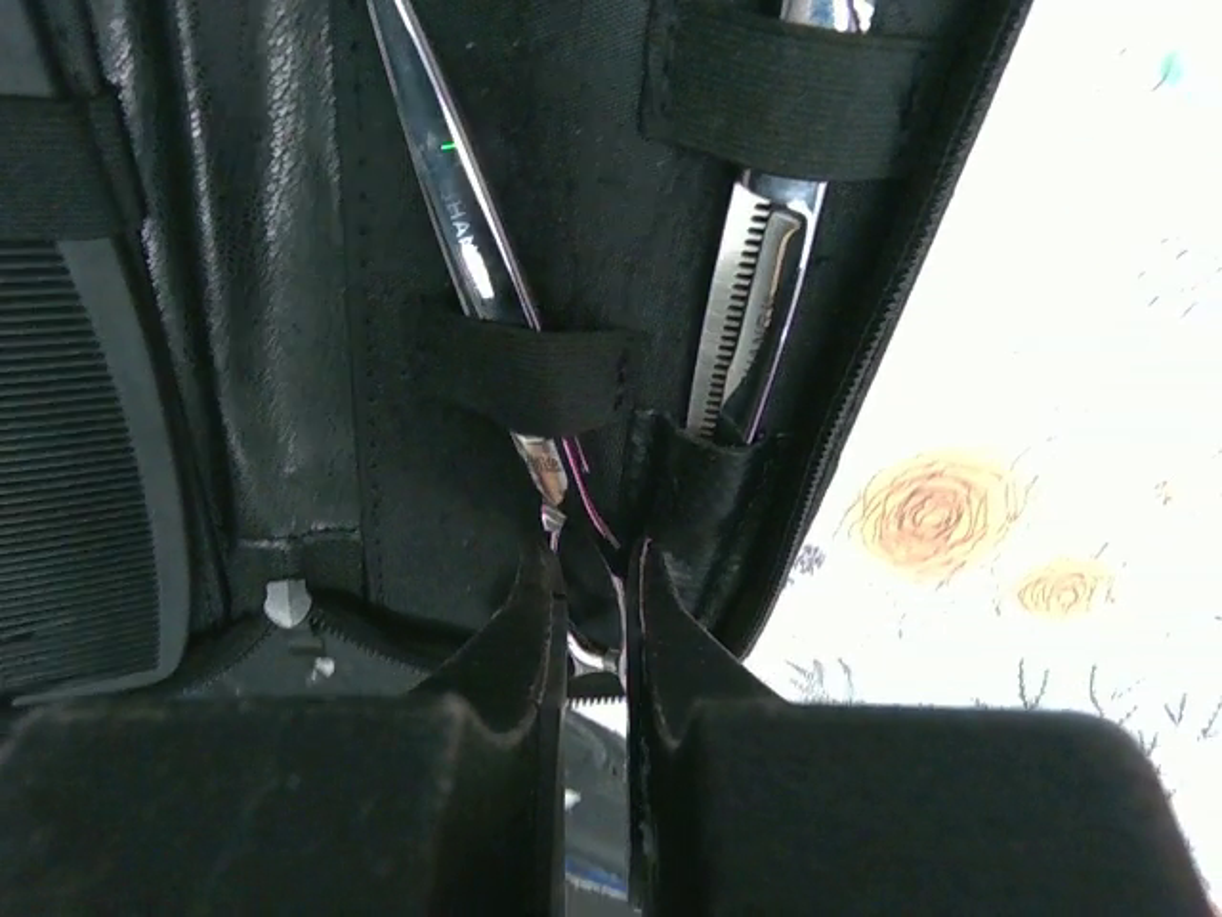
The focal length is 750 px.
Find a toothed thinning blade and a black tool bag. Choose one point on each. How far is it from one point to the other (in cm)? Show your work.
Toothed thinning blade: at (745, 230), depth ≈ 11.1 cm
Black tool bag: at (256, 405), depth ≈ 13.7 cm
Gap in the image plane ≈ 8.8 cm
Depth gap = 13.7 − 11.1 = 2.6 cm
Distance = √(gap in the image plane² + depth gap²) = √(8.8² + 2.6²) = 9.2 cm
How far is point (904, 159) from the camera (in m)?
0.10
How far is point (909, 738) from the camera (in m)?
0.03
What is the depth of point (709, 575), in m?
0.15
